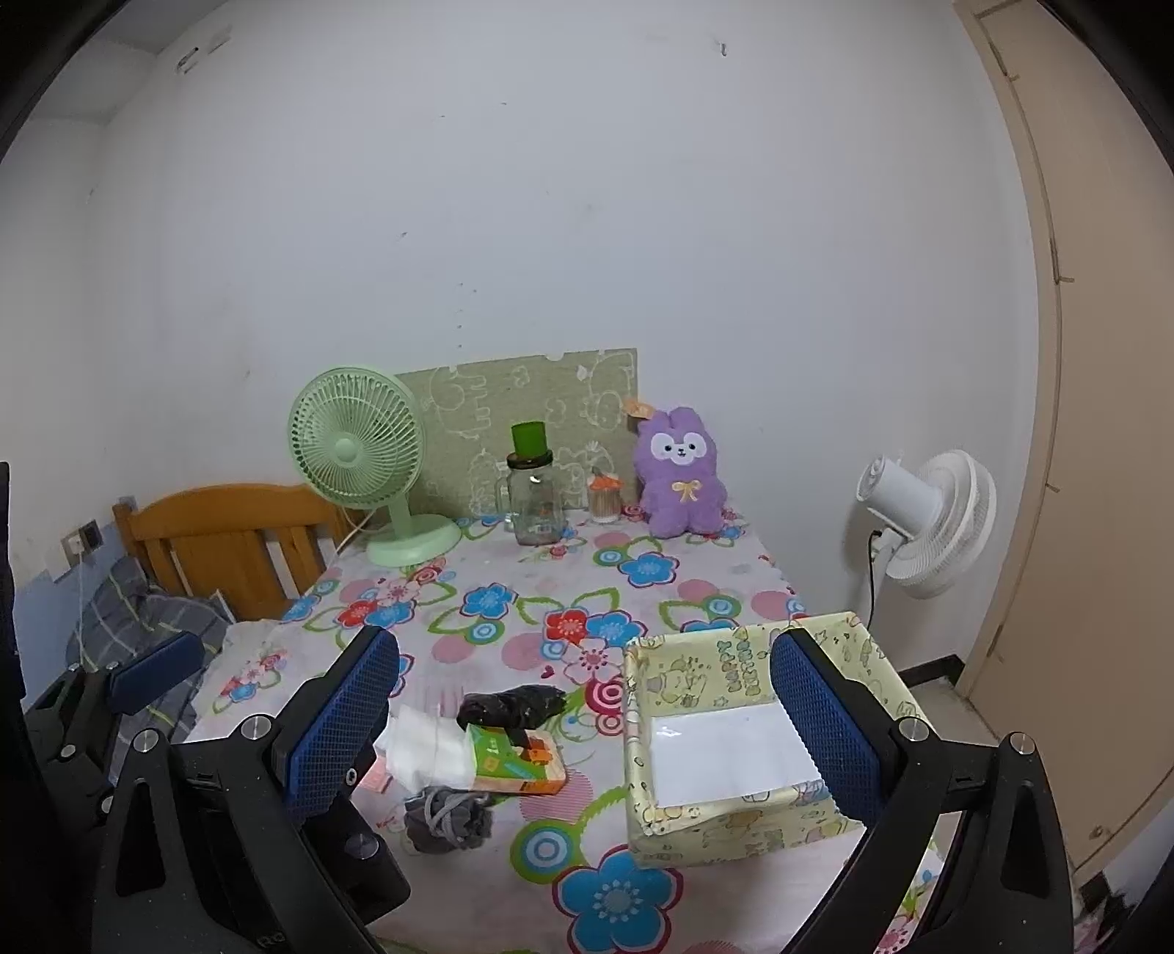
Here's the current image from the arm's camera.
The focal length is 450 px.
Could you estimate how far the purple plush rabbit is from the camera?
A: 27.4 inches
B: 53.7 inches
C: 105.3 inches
A: 27.4 inches
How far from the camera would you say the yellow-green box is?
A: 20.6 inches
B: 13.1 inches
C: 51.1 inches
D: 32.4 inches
B: 13.1 inches
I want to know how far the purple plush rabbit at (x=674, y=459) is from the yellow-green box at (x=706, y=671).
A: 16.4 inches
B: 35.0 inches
A: 16.4 inches
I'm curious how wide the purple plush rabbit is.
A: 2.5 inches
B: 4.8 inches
B: 4.8 inches
